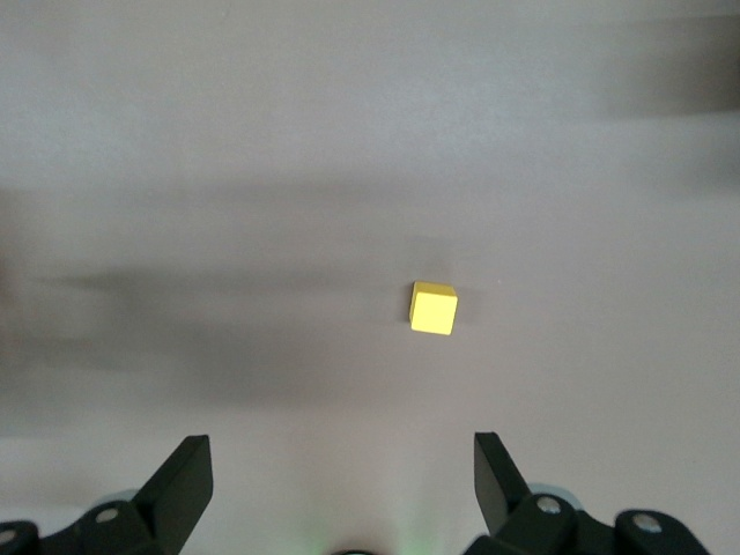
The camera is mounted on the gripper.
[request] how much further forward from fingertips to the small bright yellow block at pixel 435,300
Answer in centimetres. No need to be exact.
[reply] About 38 cm.
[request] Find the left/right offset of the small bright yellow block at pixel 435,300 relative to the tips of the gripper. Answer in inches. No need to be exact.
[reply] Right 4 in.
